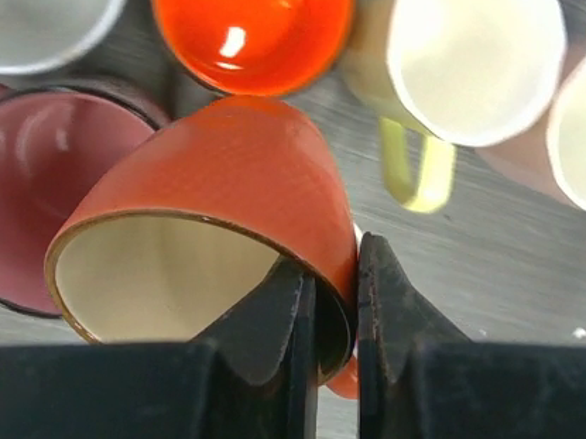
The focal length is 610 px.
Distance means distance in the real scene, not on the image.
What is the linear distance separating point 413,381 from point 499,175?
0.374 metres

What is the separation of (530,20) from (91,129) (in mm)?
183

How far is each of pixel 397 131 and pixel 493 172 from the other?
110mm

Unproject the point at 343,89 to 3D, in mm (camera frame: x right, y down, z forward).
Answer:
(30, -76, 353)

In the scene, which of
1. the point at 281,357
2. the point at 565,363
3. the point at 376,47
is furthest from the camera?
the point at 376,47

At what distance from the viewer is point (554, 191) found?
28.5 cm

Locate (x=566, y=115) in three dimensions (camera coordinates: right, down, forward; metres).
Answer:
(0.124, -0.047, 0.264)

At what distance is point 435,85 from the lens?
25.1 centimetres

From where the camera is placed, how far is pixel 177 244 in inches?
5.86

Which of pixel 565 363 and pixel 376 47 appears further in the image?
pixel 376 47

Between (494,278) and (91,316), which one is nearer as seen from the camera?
(91,316)

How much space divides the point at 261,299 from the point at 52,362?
68 mm

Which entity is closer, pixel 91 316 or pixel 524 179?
pixel 91 316

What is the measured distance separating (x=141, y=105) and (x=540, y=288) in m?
0.311

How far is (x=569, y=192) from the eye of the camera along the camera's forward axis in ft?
0.897

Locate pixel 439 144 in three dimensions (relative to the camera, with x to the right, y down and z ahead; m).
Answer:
(0.066, -0.034, 0.267)

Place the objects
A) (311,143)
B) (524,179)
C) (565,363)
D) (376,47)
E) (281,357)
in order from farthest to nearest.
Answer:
(524,179) > (376,47) > (311,143) > (281,357) > (565,363)

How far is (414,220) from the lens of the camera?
0.385 metres

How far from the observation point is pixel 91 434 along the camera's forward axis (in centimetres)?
3.3

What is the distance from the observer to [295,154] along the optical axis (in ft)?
0.411

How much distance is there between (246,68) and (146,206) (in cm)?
23.1

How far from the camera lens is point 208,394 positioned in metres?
0.042

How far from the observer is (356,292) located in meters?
0.118
